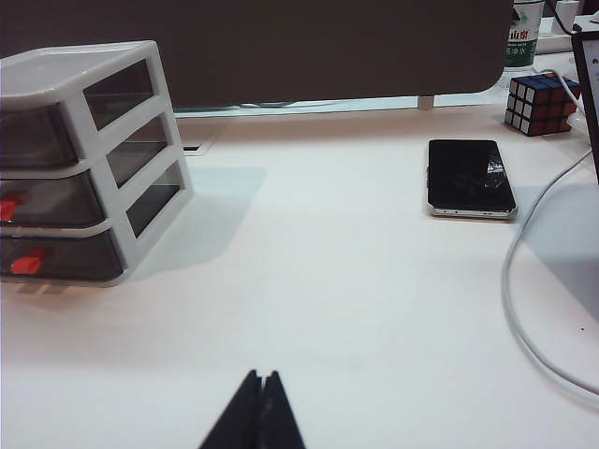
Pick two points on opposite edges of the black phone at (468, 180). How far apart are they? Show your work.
Real size ≈ 7.7 cm
Opposite edges: (427, 180), (508, 180)
Apparent size = 508 − 427 = 81 px
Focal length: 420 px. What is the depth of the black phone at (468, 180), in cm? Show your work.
Depth = focal length × real size ÷ apparent size = 420 × 7.7 ÷ 81 = 39.9 cm
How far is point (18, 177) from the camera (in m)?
0.301
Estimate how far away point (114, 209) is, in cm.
33.7
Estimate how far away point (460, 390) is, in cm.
24.5
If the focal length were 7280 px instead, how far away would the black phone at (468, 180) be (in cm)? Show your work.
Depth = focal length × real size ÷ apparent size = 7280 × 7.7 ÷ 81 = 692.0 cm
